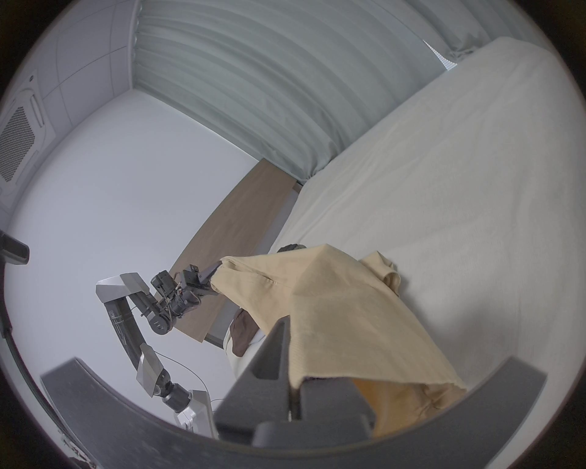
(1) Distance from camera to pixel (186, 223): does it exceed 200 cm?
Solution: no
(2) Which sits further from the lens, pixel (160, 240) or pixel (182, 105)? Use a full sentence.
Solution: Given pixel (182, 105) and pixel (160, 240), the farther one from the lens is pixel (182, 105).
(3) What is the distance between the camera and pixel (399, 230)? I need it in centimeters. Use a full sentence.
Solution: The estimated depth of pixel (399, 230) from the camera is 29.0 cm.
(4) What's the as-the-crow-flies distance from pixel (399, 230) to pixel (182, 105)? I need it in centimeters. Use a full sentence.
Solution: A string stretched from pixel (399, 230) to pixel (182, 105) would measure 196.7 cm.
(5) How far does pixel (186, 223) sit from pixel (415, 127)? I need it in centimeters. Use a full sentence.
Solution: The direct distance between pixel (415, 127) and pixel (186, 223) works out to 136.7 cm.
